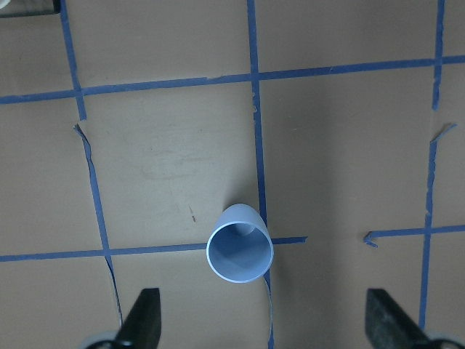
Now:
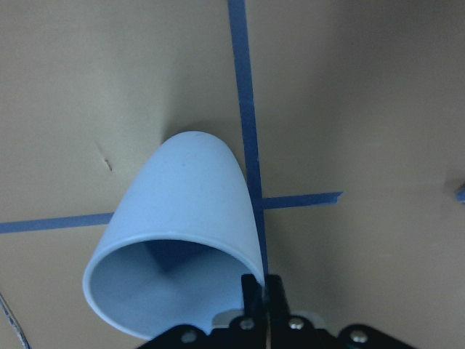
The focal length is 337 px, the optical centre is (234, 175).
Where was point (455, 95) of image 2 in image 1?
[355, 192]
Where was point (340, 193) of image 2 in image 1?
[306, 237]
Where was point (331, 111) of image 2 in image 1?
[300, 197]
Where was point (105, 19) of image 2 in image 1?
[204, 156]
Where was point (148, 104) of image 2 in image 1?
[217, 191]
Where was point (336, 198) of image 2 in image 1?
[304, 239]
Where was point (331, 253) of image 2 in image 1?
[304, 271]
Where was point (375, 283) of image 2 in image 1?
[329, 291]
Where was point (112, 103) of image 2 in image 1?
[201, 190]
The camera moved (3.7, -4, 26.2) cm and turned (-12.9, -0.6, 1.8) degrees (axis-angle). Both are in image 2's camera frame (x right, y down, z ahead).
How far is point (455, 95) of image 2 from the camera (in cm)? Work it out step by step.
In image 1: (355, 192)
Lens distortion: small
Corrected for the turn = (355, 192) rotated by (12.9, 0.6, -1.8) degrees = (360, 111)
Parallax in x = 360 − 455 = -95 px
Pixels from centre = 360 − 234 = 126 px
Depth = (focal length × move right − pixels from centre × move ahead) / parallax = (337 × 3.7 − 126 × 26.2) / (-95) = (1246.9 − 3301.2) / (-95) = -2054.3 / (-95) = 21.6 cm
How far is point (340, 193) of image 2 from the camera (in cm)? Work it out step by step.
In image 1: (306, 237)
Lens distortion: small
Corrected for the turn = (306, 237) rotated by (12.9, 0.6, -1.8) degrees = (309, 158)
Parallax in y = 158 − 193 = -35 px
Pixels from centre = 158 − 175 = -17 px
Depth = (focal length × move down − pixels from centre × move ahead) / parallax = (337 × (-4) − (-17) × 26.2) / (-35) = (-1348 − (-445.4)) / (-35) = -902.6 / (-35) = 25.8 cm
